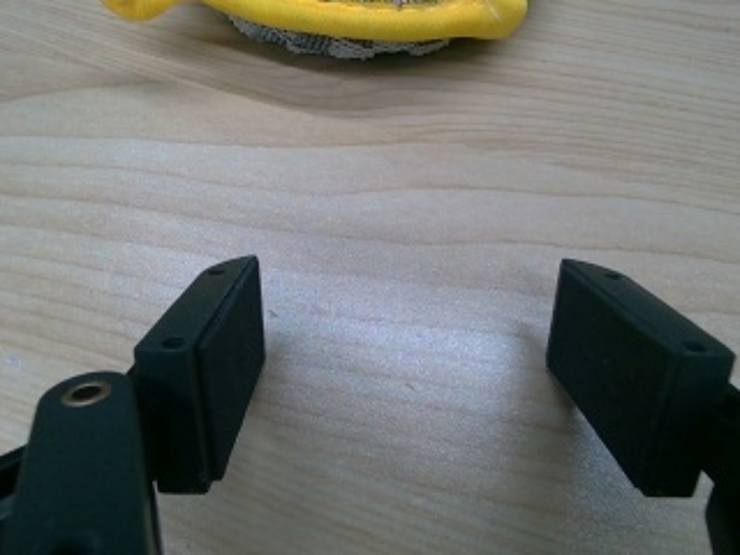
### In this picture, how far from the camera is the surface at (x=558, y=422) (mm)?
105 mm.

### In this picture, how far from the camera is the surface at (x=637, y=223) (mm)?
127 mm.

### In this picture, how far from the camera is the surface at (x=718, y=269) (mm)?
122 mm.

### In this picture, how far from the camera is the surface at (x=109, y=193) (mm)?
128 mm.

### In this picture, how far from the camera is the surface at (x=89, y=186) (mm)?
129 mm.

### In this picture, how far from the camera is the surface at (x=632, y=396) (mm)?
72 mm.

